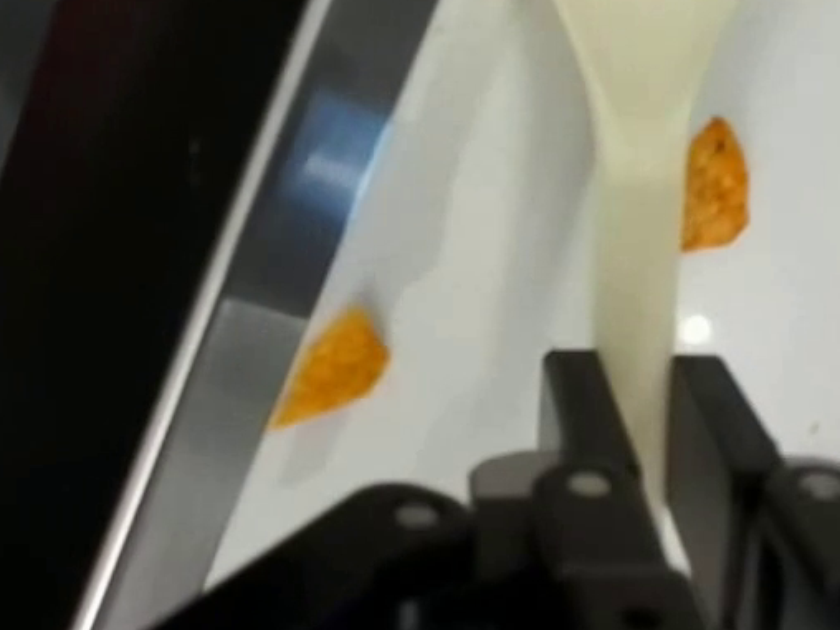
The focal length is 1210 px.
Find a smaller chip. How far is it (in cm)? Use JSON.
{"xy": [344, 357], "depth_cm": 18.2}
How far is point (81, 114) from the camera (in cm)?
19.9
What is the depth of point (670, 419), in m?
0.17
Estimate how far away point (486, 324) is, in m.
0.20
